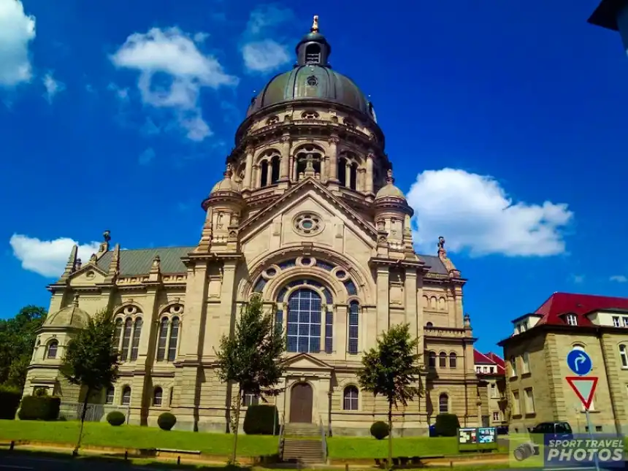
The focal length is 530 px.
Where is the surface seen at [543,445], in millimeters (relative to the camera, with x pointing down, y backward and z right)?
(8861, -22469, 9710)

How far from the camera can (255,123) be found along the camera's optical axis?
63.5m

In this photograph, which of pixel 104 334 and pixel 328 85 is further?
pixel 328 85

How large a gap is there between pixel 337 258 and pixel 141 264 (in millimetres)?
28492

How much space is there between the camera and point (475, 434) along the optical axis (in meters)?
27.9

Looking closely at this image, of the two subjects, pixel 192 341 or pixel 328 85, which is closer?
pixel 192 341

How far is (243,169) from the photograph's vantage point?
61.8 metres

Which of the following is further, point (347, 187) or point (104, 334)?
point (347, 187)

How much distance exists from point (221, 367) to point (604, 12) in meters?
24.6

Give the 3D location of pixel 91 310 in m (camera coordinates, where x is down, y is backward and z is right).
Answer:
(7.65, -54.06, -22.62)

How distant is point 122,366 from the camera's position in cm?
5047

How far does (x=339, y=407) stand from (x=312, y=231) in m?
13.9

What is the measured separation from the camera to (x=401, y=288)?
42281mm

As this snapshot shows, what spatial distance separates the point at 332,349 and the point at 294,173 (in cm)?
2247

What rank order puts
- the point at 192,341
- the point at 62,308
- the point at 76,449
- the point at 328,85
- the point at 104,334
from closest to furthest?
1. the point at 76,449
2. the point at 104,334
3. the point at 192,341
4. the point at 62,308
5. the point at 328,85

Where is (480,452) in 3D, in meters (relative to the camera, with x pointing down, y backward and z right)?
(11.29, -27.67, 8.65)

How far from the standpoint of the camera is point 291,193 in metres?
44.7

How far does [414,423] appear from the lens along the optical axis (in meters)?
38.2

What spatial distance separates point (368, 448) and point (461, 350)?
862 inches

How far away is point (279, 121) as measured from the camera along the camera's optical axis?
60.5 metres

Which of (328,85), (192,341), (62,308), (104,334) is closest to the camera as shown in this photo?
(104,334)

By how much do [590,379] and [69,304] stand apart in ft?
176

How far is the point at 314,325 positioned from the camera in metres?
41.6
